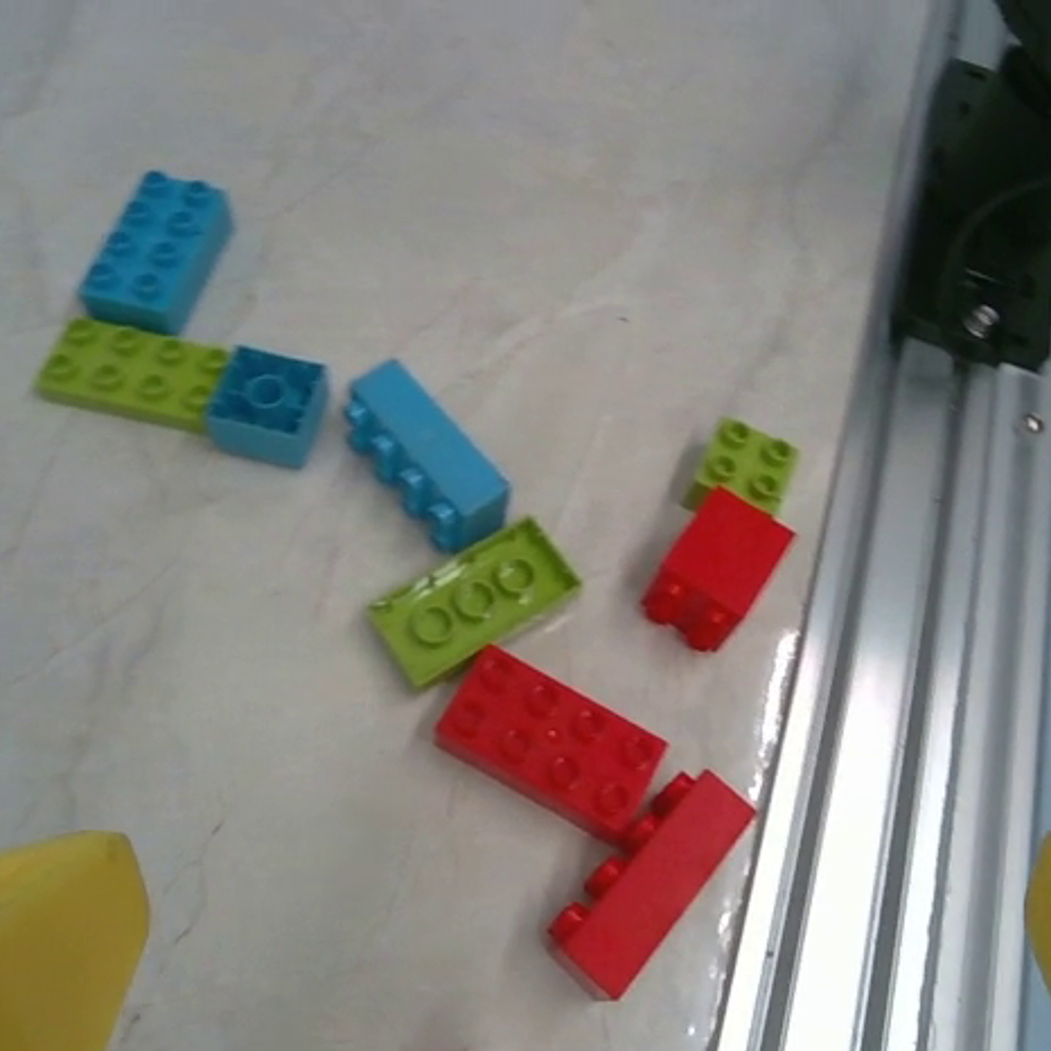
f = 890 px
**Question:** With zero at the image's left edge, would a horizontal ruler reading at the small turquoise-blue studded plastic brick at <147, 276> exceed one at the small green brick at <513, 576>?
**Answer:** No.

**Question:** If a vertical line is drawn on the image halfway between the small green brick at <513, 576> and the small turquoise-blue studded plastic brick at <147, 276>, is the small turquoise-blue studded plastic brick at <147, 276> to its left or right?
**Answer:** Left.

